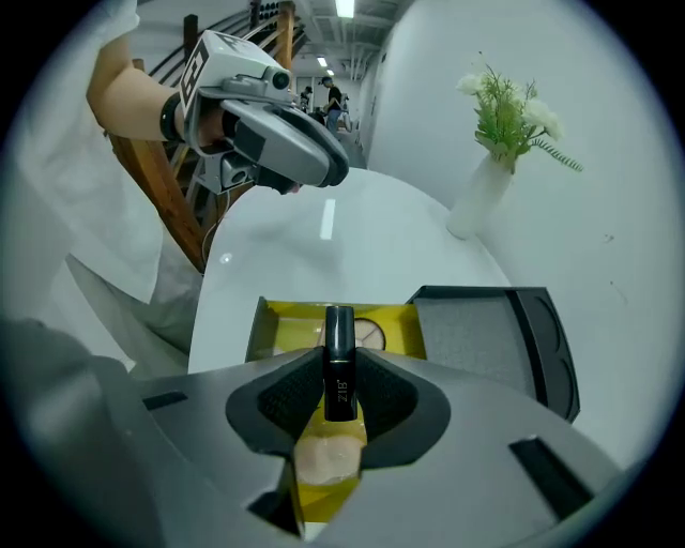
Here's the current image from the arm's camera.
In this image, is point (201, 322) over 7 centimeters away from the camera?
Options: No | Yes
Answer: Yes
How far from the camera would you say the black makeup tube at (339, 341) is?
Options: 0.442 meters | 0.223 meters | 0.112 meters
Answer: 0.112 meters
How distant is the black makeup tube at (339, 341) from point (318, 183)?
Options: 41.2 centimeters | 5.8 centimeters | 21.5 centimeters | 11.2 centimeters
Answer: 11.2 centimeters
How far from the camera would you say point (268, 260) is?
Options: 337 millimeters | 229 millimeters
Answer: 229 millimeters
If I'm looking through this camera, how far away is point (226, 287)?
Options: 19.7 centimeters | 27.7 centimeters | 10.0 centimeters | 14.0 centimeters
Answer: 19.7 centimeters
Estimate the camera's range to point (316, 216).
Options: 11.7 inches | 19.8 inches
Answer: 11.7 inches
